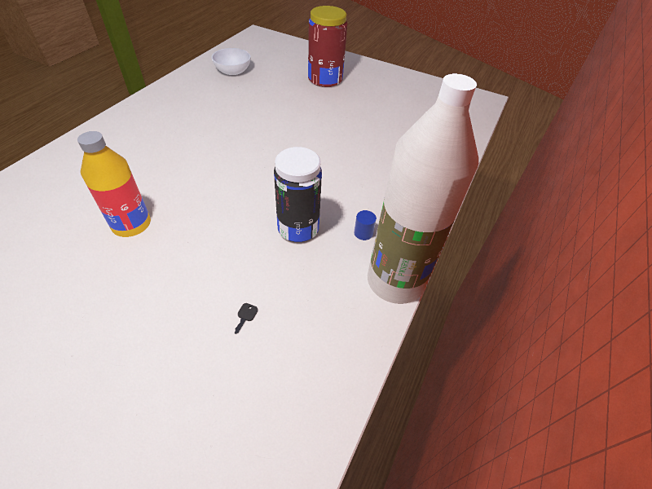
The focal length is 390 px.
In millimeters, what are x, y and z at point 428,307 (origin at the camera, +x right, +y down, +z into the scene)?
(402, 248, 1545)

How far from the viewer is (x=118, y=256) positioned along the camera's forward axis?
23.48 inches

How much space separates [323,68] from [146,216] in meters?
0.541

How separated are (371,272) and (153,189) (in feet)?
1.361

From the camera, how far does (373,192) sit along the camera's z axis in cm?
71.7

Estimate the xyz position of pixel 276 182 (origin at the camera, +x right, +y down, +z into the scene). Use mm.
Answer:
(-69, -87, 550)

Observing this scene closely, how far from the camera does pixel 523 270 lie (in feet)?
1.893

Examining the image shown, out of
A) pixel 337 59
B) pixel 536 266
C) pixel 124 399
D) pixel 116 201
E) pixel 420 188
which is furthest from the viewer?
pixel 337 59

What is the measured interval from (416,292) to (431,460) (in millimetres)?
303

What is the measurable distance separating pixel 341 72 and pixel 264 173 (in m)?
0.379

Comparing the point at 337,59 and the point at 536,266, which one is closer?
the point at 536,266

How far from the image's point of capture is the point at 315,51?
2.920 ft

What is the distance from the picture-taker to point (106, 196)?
21.81 inches

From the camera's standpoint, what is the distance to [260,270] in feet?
1.946

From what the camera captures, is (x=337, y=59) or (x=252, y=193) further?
(x=337, y=59)

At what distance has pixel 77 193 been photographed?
67.8 cm

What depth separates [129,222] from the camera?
23.69 inches
